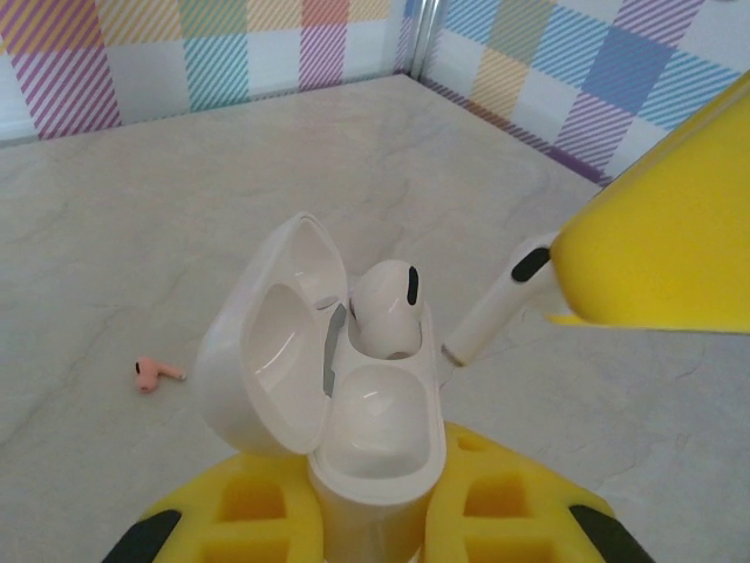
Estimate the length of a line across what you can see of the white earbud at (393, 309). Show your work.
Real size ≈ 1.4 cm
Edges: (352, 309), (421, 309)
Apparent size = 421 − 352 = 69 px
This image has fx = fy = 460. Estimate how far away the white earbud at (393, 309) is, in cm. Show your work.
Distance from the camera = focal length × real size ÷ apparent size = 460 × 1.4 ÷ 69 = 9.3 cm
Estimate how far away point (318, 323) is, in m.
0.083
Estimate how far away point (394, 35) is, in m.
0.776
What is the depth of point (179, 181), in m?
0.471
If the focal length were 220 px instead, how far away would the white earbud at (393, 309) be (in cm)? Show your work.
Distance from the camera = focal length × real size ÷ apparent size = 220 × 1.4 ÷ 69 = 4.5 cm
